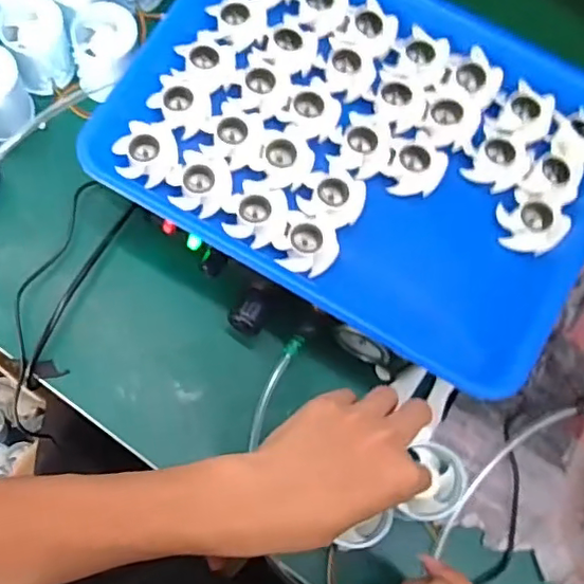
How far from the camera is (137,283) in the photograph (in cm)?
48.0

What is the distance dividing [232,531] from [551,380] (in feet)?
0.991

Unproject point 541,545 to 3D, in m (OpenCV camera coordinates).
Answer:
(0.180, 0.190, 0.468)

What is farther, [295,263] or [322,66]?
[322,66]

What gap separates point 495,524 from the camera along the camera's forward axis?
46.7 centimetres

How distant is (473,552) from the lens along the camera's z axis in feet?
1.513

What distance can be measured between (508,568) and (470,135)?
31.7 centimetres

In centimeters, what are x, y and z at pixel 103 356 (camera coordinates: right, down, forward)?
(-15.0, 5.1, 46.1)

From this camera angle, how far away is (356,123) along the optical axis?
1.523ft

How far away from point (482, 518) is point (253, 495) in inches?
8.94

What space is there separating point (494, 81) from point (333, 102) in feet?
0.388

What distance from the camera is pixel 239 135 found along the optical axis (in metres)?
0.448

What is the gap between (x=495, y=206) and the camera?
1.565ft

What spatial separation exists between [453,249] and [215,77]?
0.211 metres

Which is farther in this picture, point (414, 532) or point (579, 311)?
point (579, 311)

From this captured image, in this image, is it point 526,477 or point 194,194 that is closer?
point 194,194

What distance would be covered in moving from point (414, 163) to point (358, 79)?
7.5 centimetres

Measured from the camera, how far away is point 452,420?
18.95 inches

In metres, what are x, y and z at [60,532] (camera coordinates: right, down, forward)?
(-0.127, 0.133, 0.305)

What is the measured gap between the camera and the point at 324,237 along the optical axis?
43.0 cm

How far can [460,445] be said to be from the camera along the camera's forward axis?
477 mm
